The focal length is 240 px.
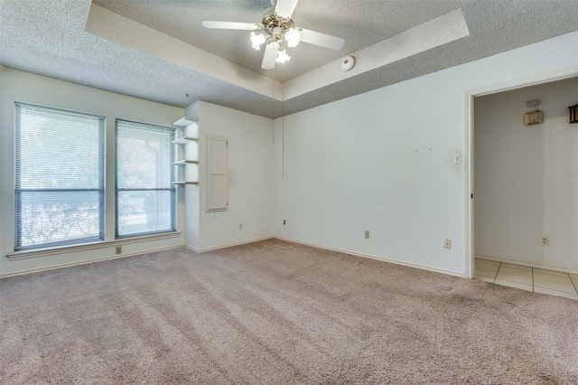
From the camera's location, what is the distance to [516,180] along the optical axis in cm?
323

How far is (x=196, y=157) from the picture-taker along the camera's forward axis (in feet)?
12.8

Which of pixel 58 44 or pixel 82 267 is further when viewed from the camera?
pixel 82 267

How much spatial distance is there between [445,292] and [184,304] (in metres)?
2.49

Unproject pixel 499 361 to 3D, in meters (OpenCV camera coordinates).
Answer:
(1.25, 1.00, 1.42)

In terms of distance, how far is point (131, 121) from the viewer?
3.70 m

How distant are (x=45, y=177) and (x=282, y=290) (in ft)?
10.9

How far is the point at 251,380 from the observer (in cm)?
129

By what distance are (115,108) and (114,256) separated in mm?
2178

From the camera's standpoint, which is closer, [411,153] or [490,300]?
[490,300]

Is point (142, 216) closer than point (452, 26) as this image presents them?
No

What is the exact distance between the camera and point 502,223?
3.34m

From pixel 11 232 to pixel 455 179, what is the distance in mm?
5292

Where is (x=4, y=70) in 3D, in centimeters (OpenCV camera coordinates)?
(-331, -142, 277)

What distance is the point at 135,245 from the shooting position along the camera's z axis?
372cm

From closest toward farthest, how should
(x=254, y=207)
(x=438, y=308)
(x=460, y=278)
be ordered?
(x=438, y=308) < (x=460, y=278) < (x=254, y=207)

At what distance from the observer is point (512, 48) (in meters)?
2.43

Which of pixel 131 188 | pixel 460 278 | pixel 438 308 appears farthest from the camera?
pixel 131 188

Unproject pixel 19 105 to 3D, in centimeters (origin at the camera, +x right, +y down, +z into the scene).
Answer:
(-327, -106, 288)

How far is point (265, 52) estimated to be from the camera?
2.45m

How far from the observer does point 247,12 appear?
2.32 m

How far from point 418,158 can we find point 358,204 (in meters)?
1.05

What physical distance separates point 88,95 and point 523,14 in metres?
4.91
